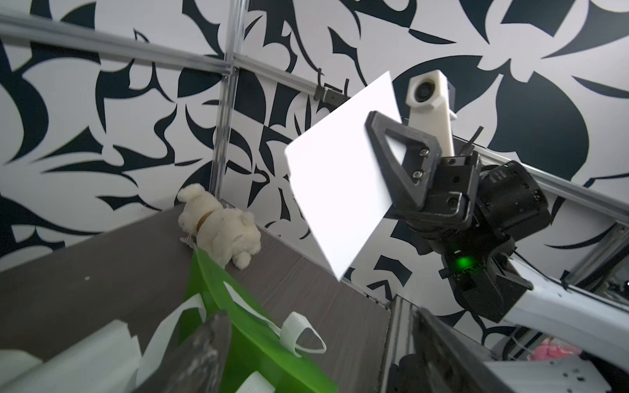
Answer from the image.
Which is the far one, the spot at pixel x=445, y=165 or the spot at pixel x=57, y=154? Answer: The spot at pixel x=57, y=154.
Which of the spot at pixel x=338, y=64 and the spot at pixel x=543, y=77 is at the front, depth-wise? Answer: The spot at pixel x=543, y=77.
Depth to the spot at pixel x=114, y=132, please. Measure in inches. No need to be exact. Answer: 21 in.
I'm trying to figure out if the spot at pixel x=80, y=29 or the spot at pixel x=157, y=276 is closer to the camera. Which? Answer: The spot at pixel x=80, y=29.
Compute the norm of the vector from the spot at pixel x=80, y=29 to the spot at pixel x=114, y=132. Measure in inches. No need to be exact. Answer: 8 in.
